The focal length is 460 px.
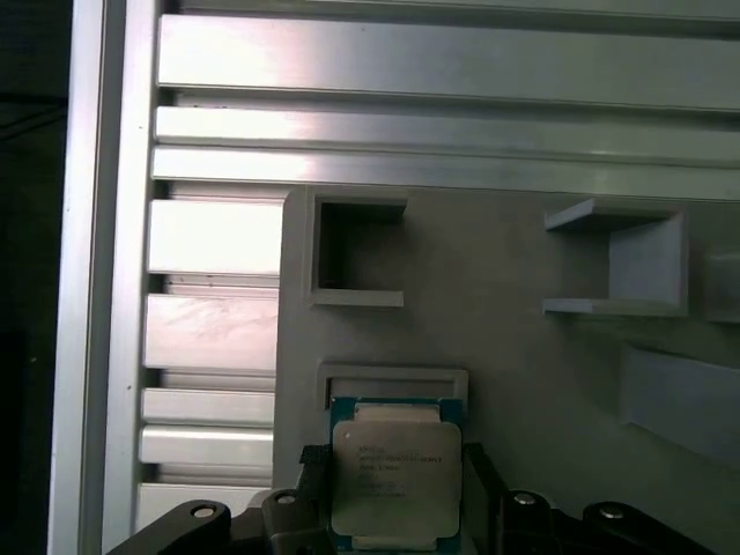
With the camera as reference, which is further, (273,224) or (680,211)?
(273,224)

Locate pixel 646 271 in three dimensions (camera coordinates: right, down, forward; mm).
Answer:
(100, -4, 164)

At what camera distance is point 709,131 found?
0.20 meters

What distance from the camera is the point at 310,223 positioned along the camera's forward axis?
0.15m

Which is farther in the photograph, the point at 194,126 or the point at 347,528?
the point at 194,126

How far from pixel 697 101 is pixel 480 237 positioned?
0.375 ft

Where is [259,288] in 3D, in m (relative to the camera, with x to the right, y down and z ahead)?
(-0.046, 0.003, 0.195)

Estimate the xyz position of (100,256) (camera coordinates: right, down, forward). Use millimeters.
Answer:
(-114, -11, 193)

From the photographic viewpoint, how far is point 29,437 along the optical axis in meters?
1.01

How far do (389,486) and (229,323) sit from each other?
0.306 ft

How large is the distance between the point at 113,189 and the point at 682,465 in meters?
0.27

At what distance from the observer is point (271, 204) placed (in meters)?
0.20

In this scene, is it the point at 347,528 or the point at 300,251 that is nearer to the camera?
the point at 347,528

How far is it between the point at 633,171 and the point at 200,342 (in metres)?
0.20

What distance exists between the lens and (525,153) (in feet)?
0.64

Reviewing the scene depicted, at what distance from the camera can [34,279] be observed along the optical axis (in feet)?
3.36

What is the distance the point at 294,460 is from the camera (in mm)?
185

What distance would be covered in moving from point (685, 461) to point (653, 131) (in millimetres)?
141

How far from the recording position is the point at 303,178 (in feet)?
0.64

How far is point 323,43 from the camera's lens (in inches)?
7.68

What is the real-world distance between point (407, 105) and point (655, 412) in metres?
0.16
